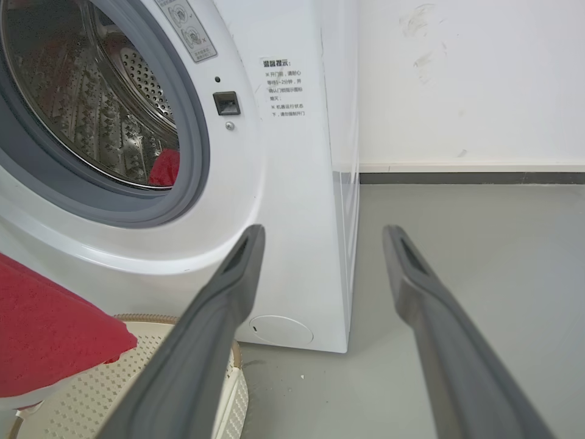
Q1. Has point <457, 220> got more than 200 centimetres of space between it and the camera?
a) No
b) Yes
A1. a)

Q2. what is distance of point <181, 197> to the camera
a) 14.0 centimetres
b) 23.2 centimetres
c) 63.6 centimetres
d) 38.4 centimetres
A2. d)

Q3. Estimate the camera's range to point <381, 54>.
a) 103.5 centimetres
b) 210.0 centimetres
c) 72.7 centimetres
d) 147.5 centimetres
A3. c)

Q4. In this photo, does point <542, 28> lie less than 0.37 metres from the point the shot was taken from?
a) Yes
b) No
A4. b)

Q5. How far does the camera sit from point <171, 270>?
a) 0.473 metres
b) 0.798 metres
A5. a)

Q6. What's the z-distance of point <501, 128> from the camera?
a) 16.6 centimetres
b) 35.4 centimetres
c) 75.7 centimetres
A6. c)

